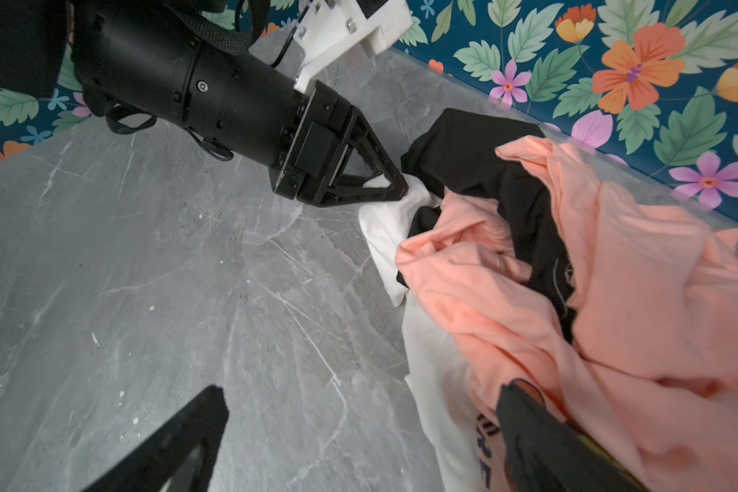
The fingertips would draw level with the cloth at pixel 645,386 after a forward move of 2.0 centimetres.
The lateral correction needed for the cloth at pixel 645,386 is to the right.
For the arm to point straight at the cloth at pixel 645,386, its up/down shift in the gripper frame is 2.3 centimetres down.
